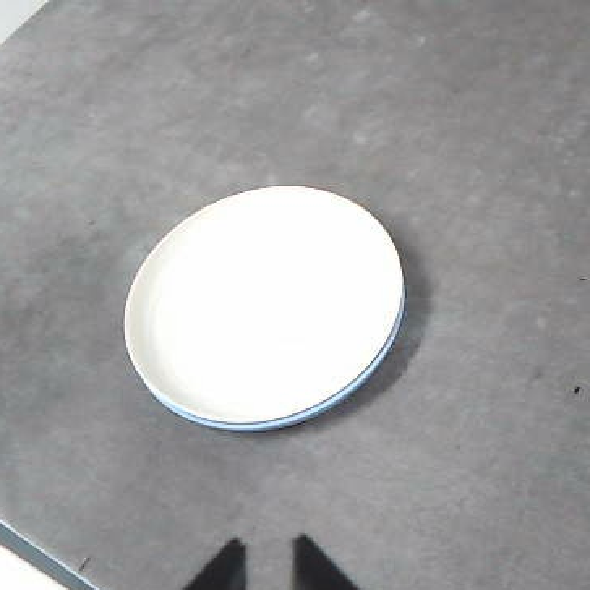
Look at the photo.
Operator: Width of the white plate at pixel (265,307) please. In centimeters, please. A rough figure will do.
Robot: 20 centimeters.
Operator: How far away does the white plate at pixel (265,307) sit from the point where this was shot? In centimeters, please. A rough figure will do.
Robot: 54 centimeters.
